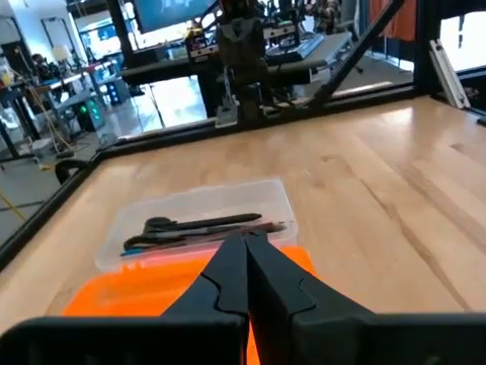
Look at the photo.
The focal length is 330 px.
forward TCP travel left to the box at pixel [217, 203] ... 312 mm
